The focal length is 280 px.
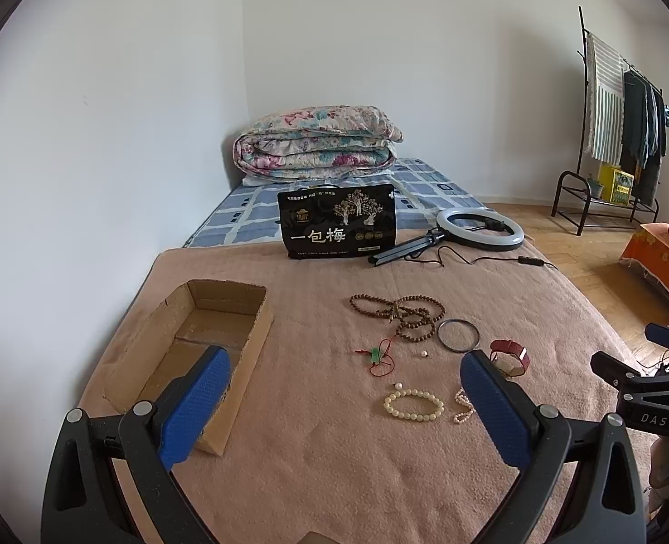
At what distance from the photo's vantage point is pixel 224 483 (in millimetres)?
224

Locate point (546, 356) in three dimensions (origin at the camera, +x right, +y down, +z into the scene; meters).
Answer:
(0.326, 0.132, 0.326)

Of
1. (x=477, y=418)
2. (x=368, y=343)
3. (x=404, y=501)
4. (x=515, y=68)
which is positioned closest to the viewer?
(x=404, y=501)

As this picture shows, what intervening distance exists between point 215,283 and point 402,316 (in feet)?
1.02

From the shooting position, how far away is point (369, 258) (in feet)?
1.88

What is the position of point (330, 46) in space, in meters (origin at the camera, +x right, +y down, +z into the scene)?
(-0.032, -1.289, 1.220)

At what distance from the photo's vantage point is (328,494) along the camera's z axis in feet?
0.72

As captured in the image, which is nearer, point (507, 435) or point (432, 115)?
point (507, 435)

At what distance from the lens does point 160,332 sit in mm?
374

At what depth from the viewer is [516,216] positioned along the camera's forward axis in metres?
1.58

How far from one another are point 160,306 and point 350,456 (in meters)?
0.35

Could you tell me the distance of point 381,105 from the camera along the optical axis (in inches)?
56.47

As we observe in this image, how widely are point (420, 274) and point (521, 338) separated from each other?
237 millimetres

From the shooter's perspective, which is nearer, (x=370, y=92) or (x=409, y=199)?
(x=409, y=199)

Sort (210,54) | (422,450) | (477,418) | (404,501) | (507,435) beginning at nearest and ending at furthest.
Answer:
(507,435)
(404,501)
(422,450)
(477,418)
(210,54)

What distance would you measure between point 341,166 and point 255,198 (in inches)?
16.00

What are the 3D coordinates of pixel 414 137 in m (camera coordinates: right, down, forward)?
(0.491, -0.831, 1.543)

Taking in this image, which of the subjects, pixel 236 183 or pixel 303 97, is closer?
pixel 236 183

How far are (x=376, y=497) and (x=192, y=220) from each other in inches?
34.79

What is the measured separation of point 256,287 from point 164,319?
0.17 meters

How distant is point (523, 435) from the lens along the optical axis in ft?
0.18

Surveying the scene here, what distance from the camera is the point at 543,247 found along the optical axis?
124.2 centimetres

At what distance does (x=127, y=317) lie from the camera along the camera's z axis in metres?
0.45
